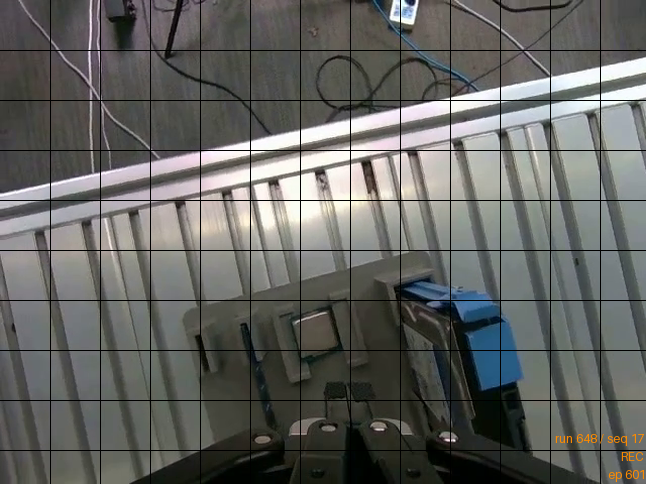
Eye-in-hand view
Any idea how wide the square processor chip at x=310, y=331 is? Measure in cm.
3.2
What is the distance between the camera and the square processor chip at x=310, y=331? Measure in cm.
31.4
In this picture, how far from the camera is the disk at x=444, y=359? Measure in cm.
20.3
